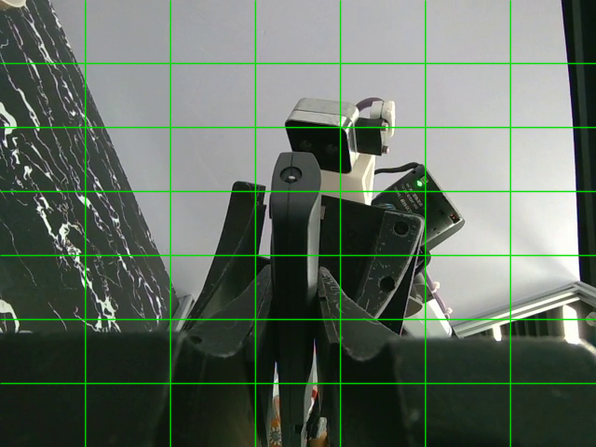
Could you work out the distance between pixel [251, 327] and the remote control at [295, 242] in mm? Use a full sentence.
Taking depth into account, pixel [251, 327] and the remote control at [295, 242] are 24 mm apart.
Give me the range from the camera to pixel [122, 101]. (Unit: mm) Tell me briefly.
From the lens, pixel [122, 101] is about 705 mm away.
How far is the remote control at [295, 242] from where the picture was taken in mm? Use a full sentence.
The distance from the camera to the remote control at [295, 242] comes out to 95 mm.
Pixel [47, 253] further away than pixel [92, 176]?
no
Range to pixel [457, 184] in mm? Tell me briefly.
Along the camera's viewing axis, pixel [457, 184] is 816 mm out.
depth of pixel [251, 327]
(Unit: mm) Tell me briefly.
Pixel [251, 327] sits 84 mm from the camera.
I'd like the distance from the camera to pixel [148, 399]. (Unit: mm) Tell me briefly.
The z-distance from the camera to pixel [148, 399] is 32 mm.
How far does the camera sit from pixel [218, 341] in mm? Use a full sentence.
Relative to the camera, pixel [218, 341] sits at a depth of 73 mm.
